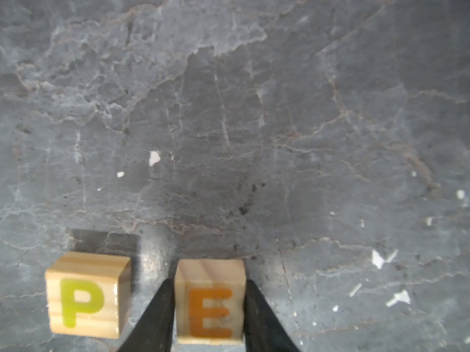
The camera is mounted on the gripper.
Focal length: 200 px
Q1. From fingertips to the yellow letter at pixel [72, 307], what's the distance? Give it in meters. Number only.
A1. 0.060

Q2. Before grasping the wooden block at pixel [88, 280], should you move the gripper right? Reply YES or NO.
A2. NO

